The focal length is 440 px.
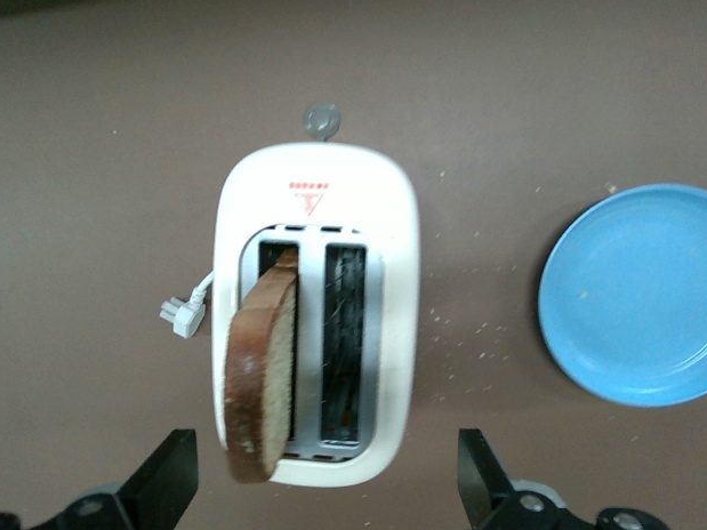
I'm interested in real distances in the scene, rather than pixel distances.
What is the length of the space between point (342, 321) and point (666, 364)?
0.328 metres

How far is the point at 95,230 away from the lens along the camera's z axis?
445 mm

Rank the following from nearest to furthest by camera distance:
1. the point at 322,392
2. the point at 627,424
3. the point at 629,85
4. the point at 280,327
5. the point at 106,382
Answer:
the point at 280,327 → the point at 322,392 → the point at 629,85 → the point at 627,424 → the point at 106,382

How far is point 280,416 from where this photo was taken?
25.3cm

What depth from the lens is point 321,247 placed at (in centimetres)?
26.9

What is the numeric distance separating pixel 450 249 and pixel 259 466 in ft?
0.888

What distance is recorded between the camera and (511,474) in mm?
438

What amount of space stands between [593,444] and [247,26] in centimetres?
52.1

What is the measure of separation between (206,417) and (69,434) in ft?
0.511

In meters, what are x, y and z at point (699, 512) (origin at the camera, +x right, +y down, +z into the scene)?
(0.338, 0.241, 0.424)

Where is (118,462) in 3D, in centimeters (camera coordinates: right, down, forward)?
(-25.3, 21.2, 47.1)

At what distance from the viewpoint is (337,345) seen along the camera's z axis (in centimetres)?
28.3

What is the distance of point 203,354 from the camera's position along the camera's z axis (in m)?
0.450

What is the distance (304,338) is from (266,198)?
0.089 m

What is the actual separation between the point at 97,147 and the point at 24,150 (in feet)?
0.252

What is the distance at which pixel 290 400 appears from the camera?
0.933 ft

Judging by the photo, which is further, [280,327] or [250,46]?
[250,46]

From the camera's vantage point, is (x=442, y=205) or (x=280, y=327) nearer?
(x=280, y=327)

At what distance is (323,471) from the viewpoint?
0.919 feet

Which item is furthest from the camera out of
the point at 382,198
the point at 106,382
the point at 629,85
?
the point at 106,382

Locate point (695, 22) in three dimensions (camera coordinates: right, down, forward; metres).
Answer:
(0.296, -0.210, 0.383)

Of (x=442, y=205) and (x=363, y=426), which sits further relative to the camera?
(x=442, y=205)

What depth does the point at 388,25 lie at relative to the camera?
40.3 centimetres
